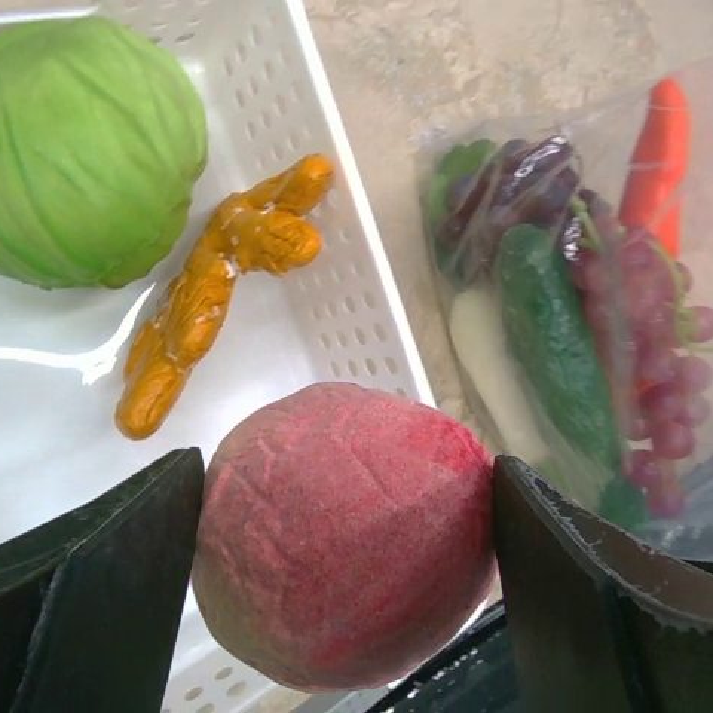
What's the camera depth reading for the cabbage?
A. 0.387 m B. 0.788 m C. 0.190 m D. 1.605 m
C
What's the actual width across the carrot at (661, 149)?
0.023 m.
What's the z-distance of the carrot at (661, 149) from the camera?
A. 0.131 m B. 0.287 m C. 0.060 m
B
